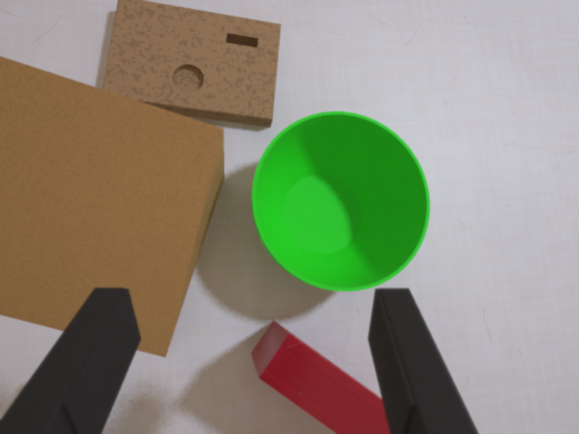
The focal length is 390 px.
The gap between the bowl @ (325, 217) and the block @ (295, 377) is 1.0 inches.
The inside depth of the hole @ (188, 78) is 0.2 inches.
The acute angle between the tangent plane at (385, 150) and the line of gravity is 10 degrees.
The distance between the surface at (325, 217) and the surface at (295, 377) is 4.2 inches.
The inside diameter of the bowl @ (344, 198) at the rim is 3.7 inches.
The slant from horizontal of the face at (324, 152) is 53 degrees.
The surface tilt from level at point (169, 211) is 35 degrees.
